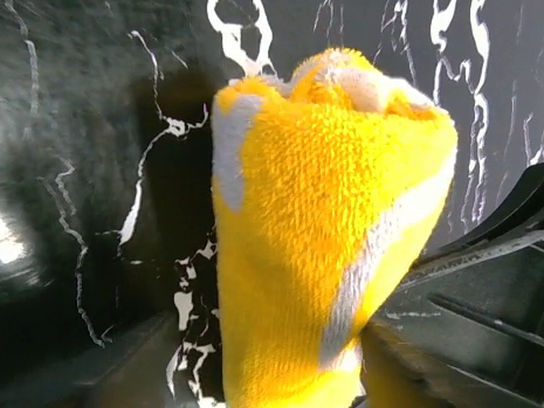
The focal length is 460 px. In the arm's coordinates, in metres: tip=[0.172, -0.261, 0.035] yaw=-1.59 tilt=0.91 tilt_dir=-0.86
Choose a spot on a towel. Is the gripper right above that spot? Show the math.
Towel: at (332, 161)
Going straight down, the gripper lands at: (264, 331)
Error right in the image ≈ -0.009 m (as if seen from straight overhead; perspective puts the point's pixel right of the landing spot)
Error up in the image ≈ 0.057 m
Image right, in the arm's axes = (cos(yaw), sin(yaw)) = (cos(-1.59), sin(-1.59)) = (-0.019, -1.000)
Image up, in the arm's axes = (-sin(yaw), cos(yaw)) = (1.000, -0.019)
Move = error right * image right + error up * image up = -0.009 * (-0.019, -1.000) + 0.057 * (1.000, -0.019) = (0.057, 0.008) m
New position = tip + move = (0.172, -0.261) + (0.057, 0.008) = (0.229, -0.253) m
Length of the move = sqrt(0.057^2 + 0.008^2) = 0.058 m
Lined up (within 0.02 m)? 0.058 >= 0.02, so no
